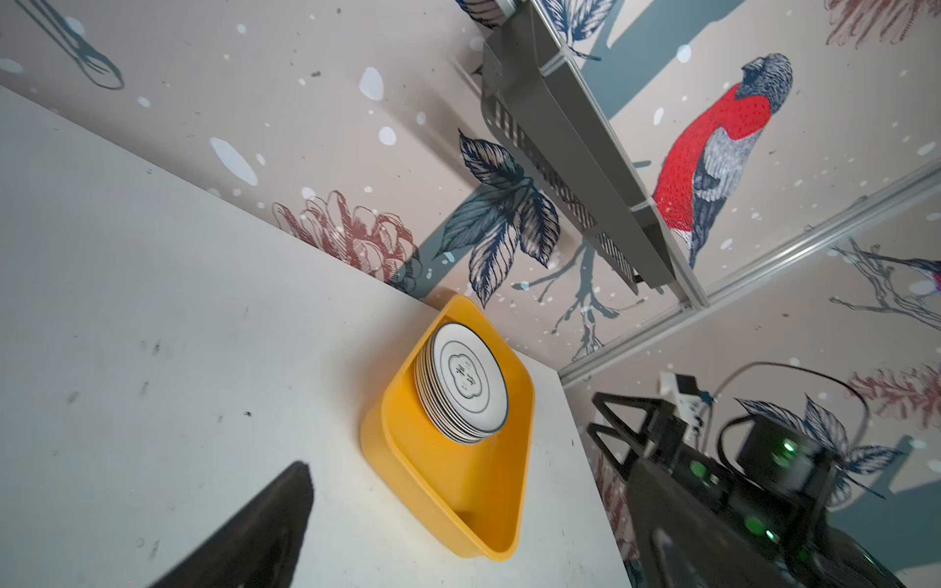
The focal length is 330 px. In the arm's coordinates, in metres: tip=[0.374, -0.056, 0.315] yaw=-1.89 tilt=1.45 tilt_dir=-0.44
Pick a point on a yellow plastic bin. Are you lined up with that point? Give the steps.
Yellow plastic bin: at (458, 486)
Spot straight below the gripper: below the picture
Gap right in the picture ≈ 0.283 m
Gap up in the picture ≈ 0.182 m
Picture right, in the arm's axes = (cos(yaw), sin(yaw)) = (cos(-1.89), sin(-1.89)) = (-0.314, -0.949)
Picture up, in the arm's axes = (-sin(yaw), cos(yaw)) = (0.949, -0.314)
Move = gap right × picture right + gap up × picture up = 0.283 × (-0.314, -0.949) + 0.182 × (0.949, -0.314) = (0.084, -0.326) m
Goal = tip + move = (0.374, -0.056) + (0.084, -0.326) = (0.458, -0.382) m
Distance to move = √(0.084² + (-0.326)²) = 0.337 m
Lined up (within 0.02 m)? 0.337 ≥ 0.02, so no
